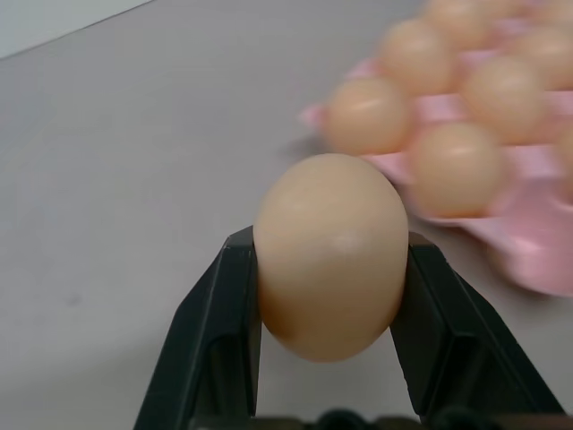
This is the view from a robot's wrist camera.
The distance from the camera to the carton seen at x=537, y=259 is 13.7 cm.
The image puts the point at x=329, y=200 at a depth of 7.3 cm.
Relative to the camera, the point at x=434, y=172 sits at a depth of 13.0 cm.
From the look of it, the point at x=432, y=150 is 13.1 cm from the camera.
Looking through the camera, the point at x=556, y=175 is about 13.4 cm away.
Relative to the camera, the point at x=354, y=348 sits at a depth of 7.9 cm.
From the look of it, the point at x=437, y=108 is 15.0 cm from the camera.
